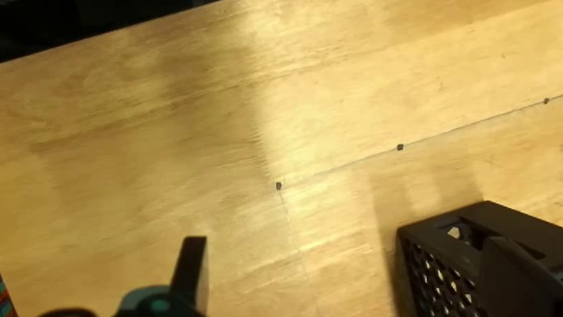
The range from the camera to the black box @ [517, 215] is 15 inches.
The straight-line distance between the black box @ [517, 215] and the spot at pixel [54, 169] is 14 inches.
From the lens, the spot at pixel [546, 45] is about 17 inches away.
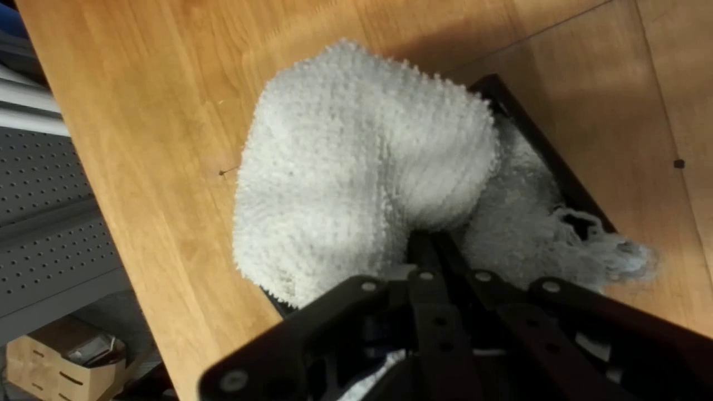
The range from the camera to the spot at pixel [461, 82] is 11 inches.
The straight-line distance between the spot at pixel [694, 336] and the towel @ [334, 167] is 4 inches.
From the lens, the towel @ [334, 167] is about 6 inches away.
